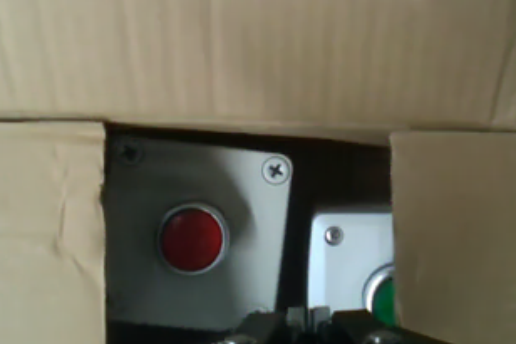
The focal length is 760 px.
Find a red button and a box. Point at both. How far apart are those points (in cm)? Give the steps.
Red button: pixel (193, 229), depth ≈ 29.7 cm
Box: pixel (412, 67), depth ≈ 24.5 cm
Difference across the image ≈ 10.0 cm
Depth difference = 29.7 - 24.5 = 5.2 cm
Straight-line distance = √(difference across the image² + depth difference²) = √(10.0² + 5.2²) = 11.3 cm
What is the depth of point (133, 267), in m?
0.30
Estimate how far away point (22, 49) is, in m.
0.24
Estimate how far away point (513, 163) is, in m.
0.26
